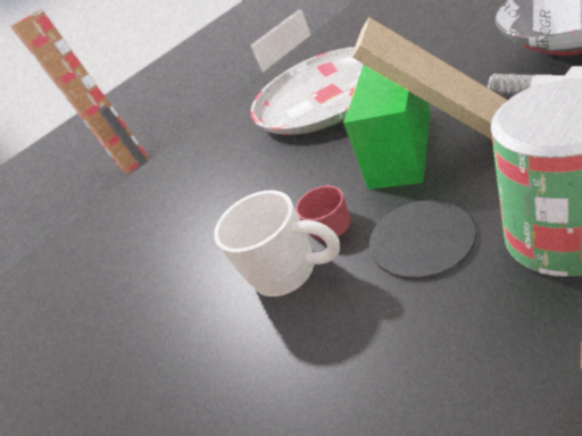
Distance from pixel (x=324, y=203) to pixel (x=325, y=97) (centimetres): 23.0
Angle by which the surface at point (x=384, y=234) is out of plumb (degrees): 90
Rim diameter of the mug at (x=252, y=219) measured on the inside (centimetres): 6.5
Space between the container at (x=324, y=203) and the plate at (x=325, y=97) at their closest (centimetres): 13.1
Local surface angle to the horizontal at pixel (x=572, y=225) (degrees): 90
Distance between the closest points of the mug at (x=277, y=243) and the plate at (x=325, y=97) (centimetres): 16.7
